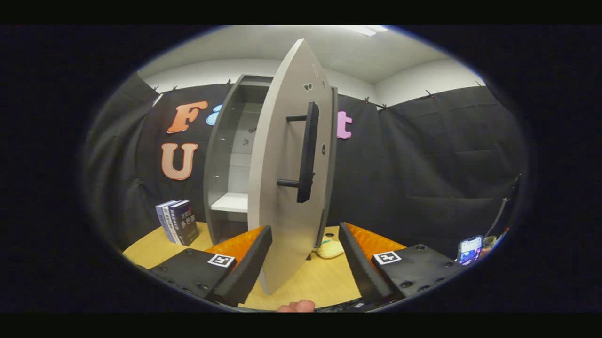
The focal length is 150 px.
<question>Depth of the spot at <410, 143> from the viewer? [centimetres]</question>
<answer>The camera is 82.1 centimetres from the spot at <410, 143>.</answer>
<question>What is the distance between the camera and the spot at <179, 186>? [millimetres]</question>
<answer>The depth is 765 millimetres.</answer>
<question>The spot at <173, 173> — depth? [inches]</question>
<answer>That's 29.4 inches.</answer>
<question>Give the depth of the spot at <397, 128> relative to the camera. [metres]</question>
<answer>The camera is 0.925 metres from the spot at <397, 128>.</answer>
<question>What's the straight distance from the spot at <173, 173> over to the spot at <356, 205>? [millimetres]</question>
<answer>About 1284 millimetres.</answer>
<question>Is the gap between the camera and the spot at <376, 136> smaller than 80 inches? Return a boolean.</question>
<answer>true</answer>
